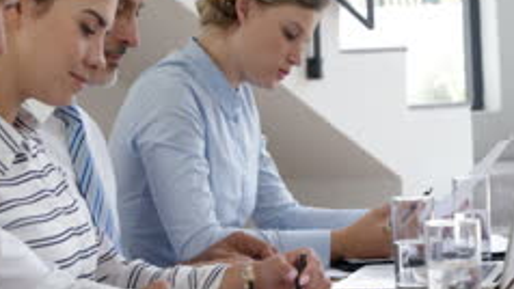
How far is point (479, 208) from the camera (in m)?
2.149
